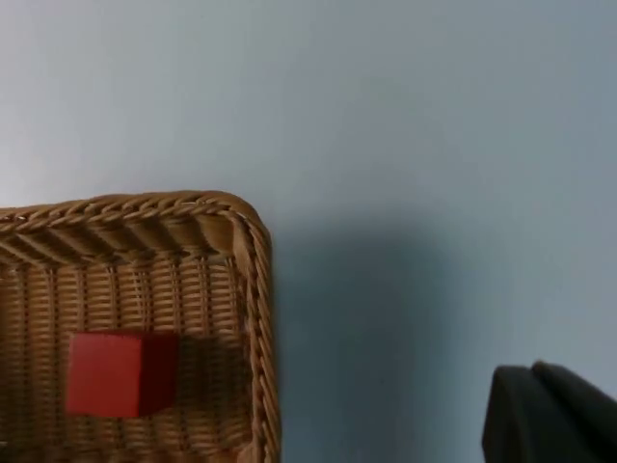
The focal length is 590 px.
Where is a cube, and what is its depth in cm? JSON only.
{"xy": [122, 372], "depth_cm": 36.1}
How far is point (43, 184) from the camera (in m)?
0.493
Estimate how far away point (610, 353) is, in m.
0.392
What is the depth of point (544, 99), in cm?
41.9
